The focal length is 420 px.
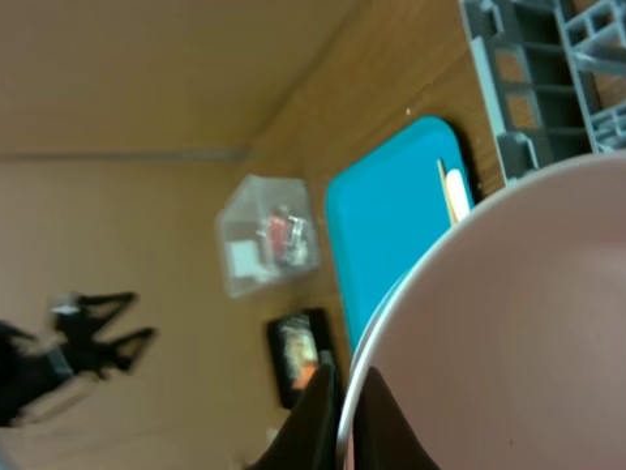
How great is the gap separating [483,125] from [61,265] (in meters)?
0.964

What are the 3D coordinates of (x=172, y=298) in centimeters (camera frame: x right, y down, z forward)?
(-34.5, 15.7, 108.2)

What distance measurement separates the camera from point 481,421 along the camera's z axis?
0.115 meters

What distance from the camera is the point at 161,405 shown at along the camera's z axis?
41.62 inches

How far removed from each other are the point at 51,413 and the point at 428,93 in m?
1.031

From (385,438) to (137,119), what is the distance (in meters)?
0.881

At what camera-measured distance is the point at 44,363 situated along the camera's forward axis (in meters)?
0.597

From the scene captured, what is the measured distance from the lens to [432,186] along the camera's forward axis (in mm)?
463

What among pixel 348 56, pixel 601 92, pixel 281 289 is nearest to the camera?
pixel 601 92

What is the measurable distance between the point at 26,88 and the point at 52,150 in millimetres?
283

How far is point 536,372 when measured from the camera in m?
0.118

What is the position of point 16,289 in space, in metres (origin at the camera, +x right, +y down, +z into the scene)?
(-0.642, 0.118, 0.965)

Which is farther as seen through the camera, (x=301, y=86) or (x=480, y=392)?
(x=301, y=86)

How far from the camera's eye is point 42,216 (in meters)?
0.990

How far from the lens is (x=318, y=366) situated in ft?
2.551

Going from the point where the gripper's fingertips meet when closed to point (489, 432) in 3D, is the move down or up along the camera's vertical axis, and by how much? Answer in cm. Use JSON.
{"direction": "down", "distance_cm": 2.1}

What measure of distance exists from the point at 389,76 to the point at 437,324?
47.2 cm

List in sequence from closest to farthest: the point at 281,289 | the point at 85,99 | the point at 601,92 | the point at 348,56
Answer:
the point at 601,92, the point at 348,56, the point at 85,99, the point at 281,289

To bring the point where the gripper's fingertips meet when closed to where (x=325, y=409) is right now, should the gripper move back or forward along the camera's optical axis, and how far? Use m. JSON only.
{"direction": "back", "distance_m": 0.024}

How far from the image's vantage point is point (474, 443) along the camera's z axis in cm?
11.4

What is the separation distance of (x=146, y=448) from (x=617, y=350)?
1146 millimetres

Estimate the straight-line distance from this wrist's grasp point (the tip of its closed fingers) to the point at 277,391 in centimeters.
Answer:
94.0

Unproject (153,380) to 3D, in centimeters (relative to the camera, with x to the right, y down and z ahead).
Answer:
(-38.4, 35.2, 105.4)

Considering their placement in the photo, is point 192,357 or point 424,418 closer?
point 424,418

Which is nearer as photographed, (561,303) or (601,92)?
(561,303)

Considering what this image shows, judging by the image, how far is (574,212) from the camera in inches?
4.00

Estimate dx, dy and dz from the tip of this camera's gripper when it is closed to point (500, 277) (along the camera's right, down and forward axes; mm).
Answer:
(43, -23, 15)
